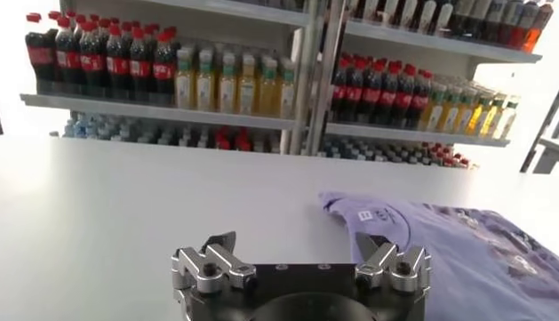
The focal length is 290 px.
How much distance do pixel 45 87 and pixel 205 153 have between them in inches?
30.81

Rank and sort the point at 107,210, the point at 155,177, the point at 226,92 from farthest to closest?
1. the point at 226,92
2. the point at 155,177
3. the point at 107,210

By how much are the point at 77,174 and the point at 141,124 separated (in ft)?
2.904

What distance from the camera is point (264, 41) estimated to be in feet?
4.365

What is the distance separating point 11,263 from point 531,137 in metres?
1.677

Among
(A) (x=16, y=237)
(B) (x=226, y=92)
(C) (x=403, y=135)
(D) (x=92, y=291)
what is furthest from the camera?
(C) (x=403, y=135)

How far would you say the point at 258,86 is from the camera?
1054 millimetres

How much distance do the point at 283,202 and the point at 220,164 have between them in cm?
14.0

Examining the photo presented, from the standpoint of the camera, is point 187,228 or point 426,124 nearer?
point 187,228

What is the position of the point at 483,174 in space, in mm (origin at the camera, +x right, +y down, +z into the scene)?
(438, 30, 623)

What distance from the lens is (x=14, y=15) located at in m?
1.272

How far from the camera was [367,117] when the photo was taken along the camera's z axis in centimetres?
115.3

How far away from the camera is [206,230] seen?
0.326 metres

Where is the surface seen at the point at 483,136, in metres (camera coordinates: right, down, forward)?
(0.884, -0.104, 1.261)

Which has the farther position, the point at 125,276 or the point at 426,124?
the point at 426,124

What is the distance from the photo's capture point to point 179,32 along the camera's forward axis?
1256 millimetres

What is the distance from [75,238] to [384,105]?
3.582 feet

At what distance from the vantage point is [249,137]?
1257 mm

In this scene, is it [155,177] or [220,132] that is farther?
[220,132]

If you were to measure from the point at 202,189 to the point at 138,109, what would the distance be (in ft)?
2.340

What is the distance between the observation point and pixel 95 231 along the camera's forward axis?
0.299 meters

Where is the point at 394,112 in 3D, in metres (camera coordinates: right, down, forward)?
(0.456, -0.191, 1.169)

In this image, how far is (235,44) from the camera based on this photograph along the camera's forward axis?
1.300 meters
